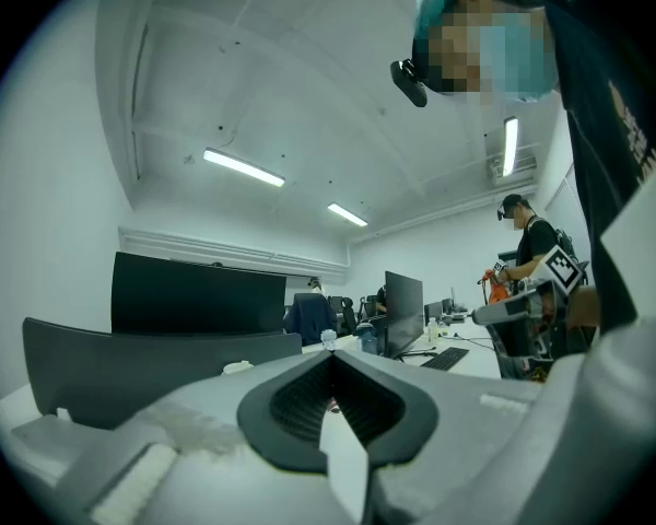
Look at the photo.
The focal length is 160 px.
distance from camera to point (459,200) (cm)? I'd estimate 268.9 cm.
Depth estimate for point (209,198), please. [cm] 262.2 cm.
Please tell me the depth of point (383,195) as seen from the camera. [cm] Roughly 332.5 cm from the viewpoint.
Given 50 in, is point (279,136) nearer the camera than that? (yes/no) No
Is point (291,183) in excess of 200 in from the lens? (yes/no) No
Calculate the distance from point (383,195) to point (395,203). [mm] That's roughly 459 mm.
